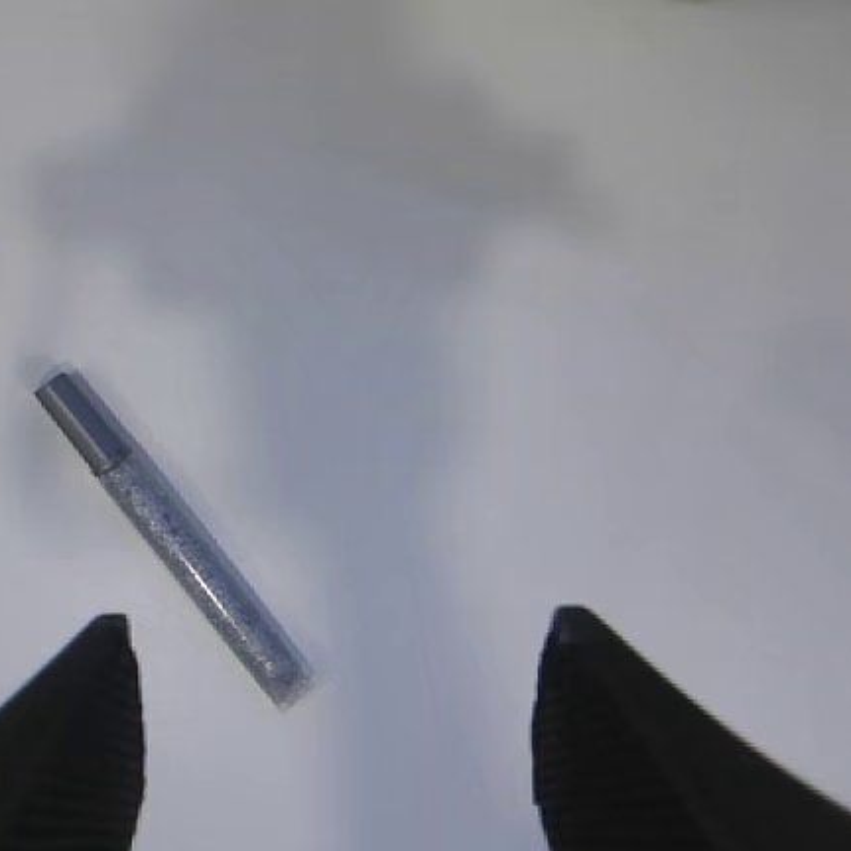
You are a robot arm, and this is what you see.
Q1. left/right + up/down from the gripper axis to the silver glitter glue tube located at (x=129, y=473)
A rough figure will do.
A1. 61 mm left, then 62 mm down

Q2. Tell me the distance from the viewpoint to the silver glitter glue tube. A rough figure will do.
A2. 301 mm

